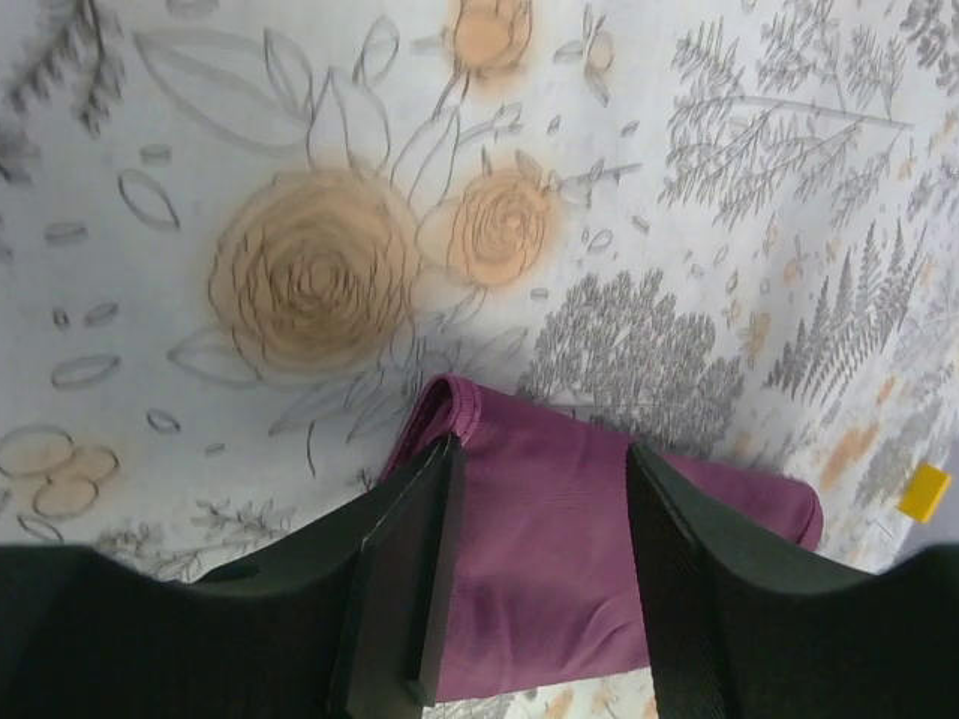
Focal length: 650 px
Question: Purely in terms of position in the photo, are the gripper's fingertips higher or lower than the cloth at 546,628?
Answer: higher

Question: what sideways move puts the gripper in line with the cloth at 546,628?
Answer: right: 0.2cm

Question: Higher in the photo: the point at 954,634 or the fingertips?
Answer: the fingertips

